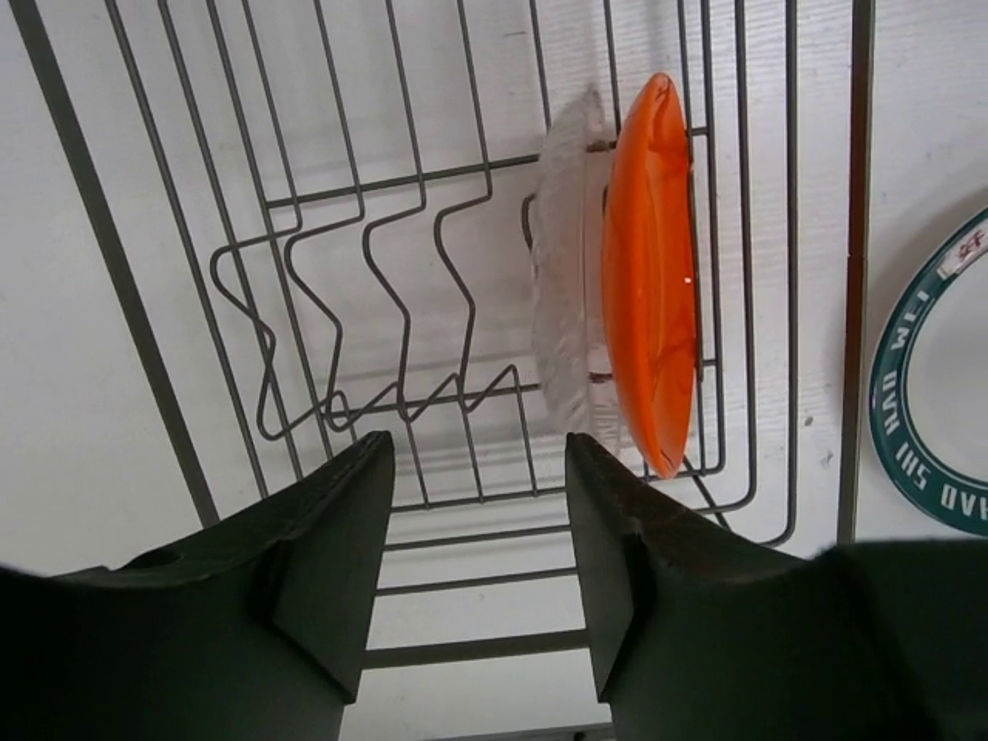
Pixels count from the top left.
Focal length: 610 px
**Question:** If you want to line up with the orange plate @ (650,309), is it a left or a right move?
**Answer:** Right.

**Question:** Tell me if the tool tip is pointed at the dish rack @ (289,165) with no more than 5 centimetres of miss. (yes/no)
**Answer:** No.

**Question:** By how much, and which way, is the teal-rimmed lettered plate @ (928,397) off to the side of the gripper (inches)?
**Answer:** Right: 9.4 inches.

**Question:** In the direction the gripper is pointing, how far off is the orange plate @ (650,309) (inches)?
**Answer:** 2.0 inches.

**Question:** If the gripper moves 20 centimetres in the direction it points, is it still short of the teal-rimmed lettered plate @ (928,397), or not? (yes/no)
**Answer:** No.

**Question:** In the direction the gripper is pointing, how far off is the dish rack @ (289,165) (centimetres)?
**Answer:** 18.8 centimetres.

